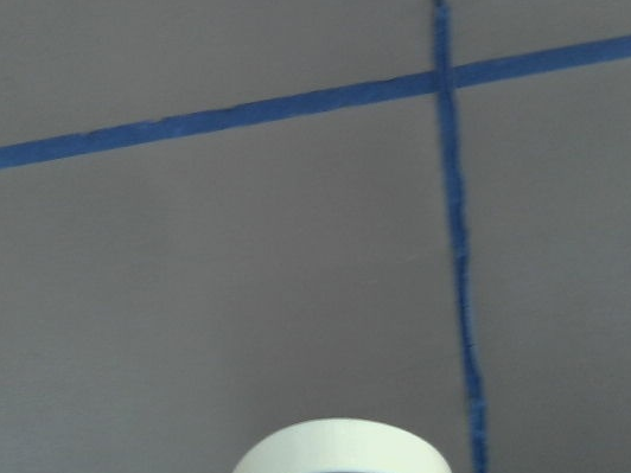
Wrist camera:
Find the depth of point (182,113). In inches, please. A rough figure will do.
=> Relative to the camera, point (182,113) sits at a depth of 10 inches.
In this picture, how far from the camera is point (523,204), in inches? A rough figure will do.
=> The camera is separated from point (523,204) by 11 inches.
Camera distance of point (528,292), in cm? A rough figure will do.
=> Looking through the camera, point (528,292) is about 28 centimeters away.
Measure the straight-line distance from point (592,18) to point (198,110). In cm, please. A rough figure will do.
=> The estimated distance from point (198,110) to point (592,18) is 19 centimeters.
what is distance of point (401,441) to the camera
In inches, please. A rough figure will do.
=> The distance between the lens and point (401,441) is 5 inches.
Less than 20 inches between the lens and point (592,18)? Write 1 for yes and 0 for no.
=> 1
